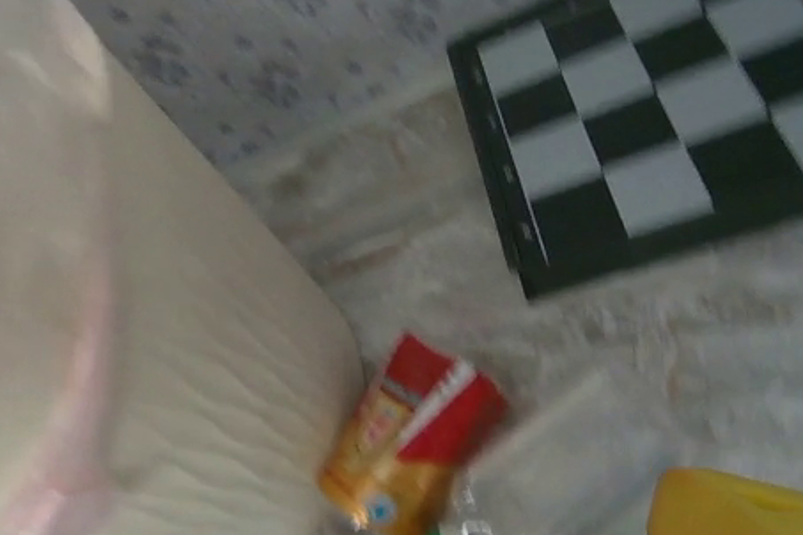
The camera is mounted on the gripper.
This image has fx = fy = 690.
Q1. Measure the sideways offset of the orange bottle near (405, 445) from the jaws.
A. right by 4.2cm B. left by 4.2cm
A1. A

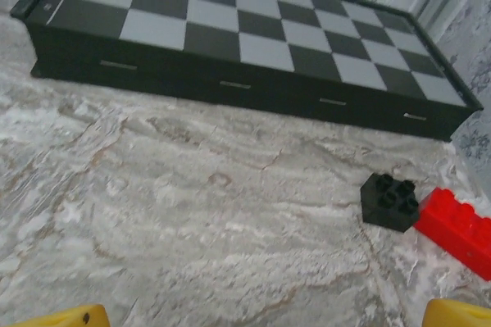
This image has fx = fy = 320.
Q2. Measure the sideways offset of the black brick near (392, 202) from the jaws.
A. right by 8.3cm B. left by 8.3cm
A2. A

